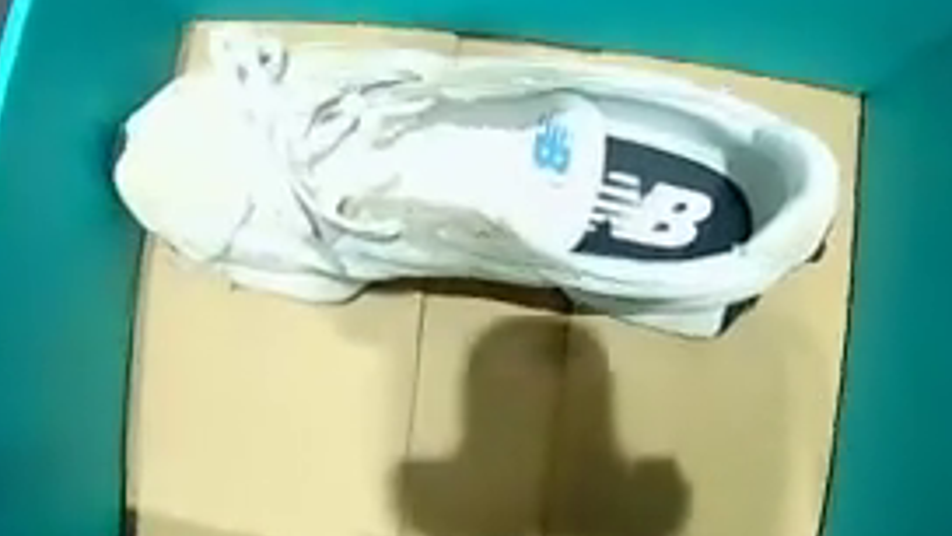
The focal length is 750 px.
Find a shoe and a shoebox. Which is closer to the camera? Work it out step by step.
Shoe: pixel (320, 169), depth ≈ 24.4 cm
Shoebox: pixel (467, 450), depth ≈ 33.7 cm
Depths: 24.4 < 33.7
Closer to the camera: shoe
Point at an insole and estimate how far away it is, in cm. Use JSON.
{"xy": [659, 204], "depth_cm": 30.0}
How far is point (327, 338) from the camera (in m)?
0.332
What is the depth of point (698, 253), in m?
0.300
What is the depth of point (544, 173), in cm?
24.9
